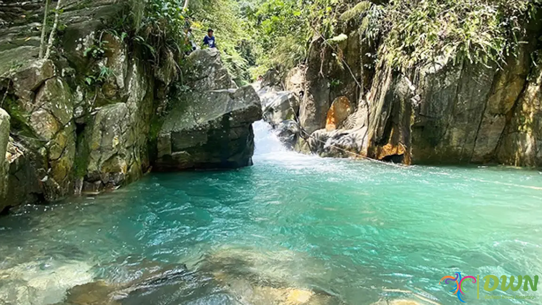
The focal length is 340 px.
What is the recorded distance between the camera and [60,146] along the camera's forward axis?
6.02m

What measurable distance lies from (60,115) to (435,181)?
810cm

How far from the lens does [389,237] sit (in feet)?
15.0

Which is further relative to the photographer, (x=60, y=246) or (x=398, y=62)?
(x=398, y=62)

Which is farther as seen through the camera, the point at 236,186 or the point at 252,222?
the point at 236,186

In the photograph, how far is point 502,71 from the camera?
988 centimetres

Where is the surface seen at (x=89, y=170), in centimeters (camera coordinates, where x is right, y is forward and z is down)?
(-350, 660, 35)

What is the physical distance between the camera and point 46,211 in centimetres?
526

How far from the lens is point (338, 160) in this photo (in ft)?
38.9

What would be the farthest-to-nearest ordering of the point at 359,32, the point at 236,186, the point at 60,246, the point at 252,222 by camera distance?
1. the point at 359,32
2. the point at 236,186
3. the point at 252,222
4. the point at 60,246

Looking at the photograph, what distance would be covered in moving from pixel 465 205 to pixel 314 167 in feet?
16.0

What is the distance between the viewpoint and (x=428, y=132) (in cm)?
1044

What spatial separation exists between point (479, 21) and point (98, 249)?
10967 mm

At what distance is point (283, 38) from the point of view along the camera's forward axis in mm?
17375

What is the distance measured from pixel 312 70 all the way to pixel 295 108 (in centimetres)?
236

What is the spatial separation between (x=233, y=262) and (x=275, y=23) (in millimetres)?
15495

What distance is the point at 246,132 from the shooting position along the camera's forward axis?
9555 millimetres

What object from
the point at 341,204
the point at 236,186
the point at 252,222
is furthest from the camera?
the point at 236,186

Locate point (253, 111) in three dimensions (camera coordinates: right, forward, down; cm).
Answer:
(-48, 938, -111)

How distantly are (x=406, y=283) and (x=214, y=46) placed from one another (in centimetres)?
1053

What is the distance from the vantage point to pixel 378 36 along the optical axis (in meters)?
12.9

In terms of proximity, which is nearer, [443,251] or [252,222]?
[443,251]

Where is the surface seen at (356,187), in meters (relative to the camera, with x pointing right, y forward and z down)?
(1.91, 7.64, 0.77)
